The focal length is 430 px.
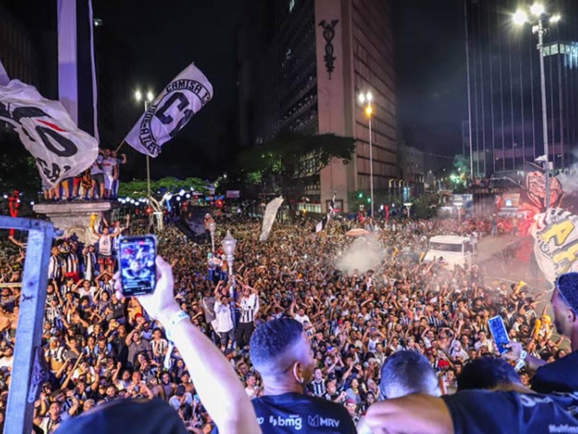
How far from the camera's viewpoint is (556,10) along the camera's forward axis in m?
59.1

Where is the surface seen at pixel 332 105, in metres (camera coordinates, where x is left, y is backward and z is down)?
(-6.14, -60.51, -15.67)

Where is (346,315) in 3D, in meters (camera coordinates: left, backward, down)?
(-1.43, -10.55, 2.41)

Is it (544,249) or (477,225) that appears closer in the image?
(544,249)

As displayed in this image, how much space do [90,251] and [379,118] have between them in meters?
67.7

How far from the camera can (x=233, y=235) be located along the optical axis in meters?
28.1

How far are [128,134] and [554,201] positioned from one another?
17.8 meters

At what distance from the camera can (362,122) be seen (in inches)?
2574

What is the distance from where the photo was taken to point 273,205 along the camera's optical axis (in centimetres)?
2049

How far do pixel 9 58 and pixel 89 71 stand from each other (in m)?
42.4

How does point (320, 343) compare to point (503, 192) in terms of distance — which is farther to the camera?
point (503, 192)

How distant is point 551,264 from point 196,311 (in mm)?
8049

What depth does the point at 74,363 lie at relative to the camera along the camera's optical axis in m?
7.54

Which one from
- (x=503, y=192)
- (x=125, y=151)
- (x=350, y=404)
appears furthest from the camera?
(x=125, y=151)

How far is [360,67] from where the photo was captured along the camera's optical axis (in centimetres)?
6429

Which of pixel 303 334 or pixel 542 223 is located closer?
pixel 303 334

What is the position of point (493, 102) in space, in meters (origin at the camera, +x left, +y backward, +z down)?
(-34.61, -71.70, -19.35)

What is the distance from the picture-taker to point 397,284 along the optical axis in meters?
13.5

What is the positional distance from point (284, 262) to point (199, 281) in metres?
5.11

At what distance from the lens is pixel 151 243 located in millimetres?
1752

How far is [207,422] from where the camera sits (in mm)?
5995

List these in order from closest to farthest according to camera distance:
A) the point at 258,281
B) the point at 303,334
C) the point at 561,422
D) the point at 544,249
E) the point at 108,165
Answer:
the point at 561,422
the point at 303,334
the point at 544,249
the point at 258,281
the point at 108,165

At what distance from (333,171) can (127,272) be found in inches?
2328
